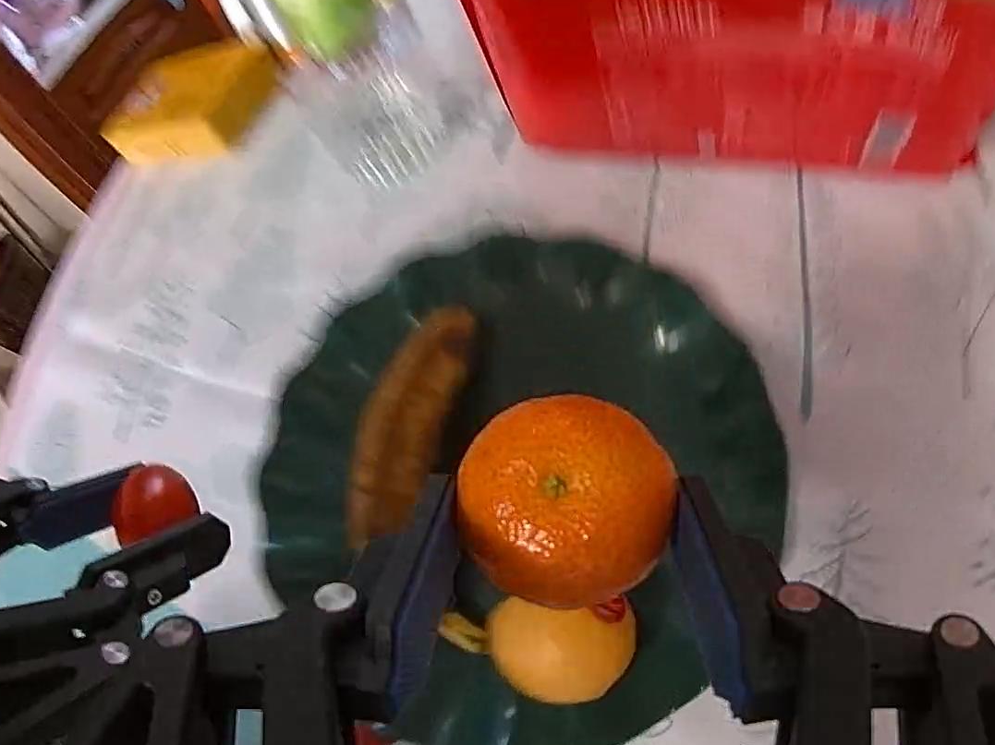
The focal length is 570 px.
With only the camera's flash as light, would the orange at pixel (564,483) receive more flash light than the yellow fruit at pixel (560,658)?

Yes.

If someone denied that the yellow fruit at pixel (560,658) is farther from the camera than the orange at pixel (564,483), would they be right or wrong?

Wrong.

